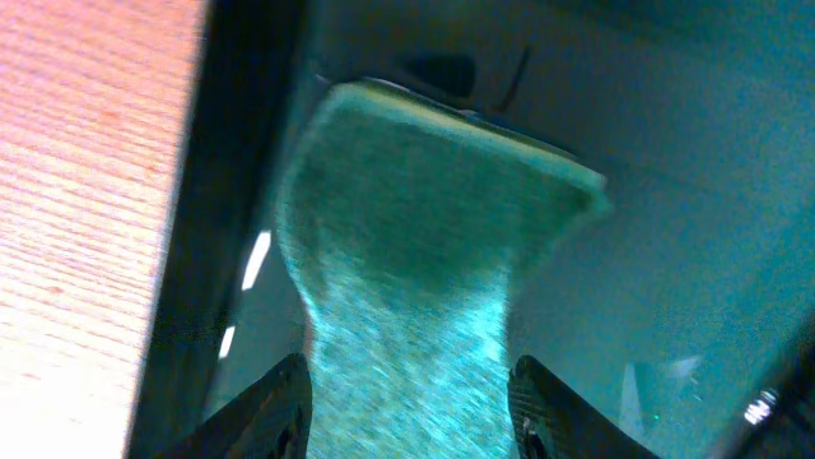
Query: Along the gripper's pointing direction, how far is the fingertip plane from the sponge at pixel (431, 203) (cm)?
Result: 1.3 cm.
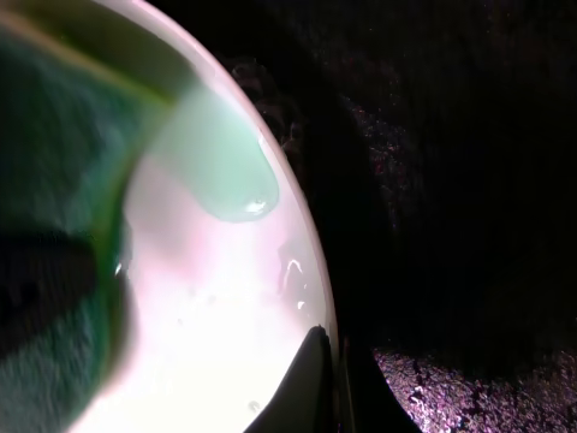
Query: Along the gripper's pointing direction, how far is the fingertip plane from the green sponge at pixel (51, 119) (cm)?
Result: 2.6 cm.
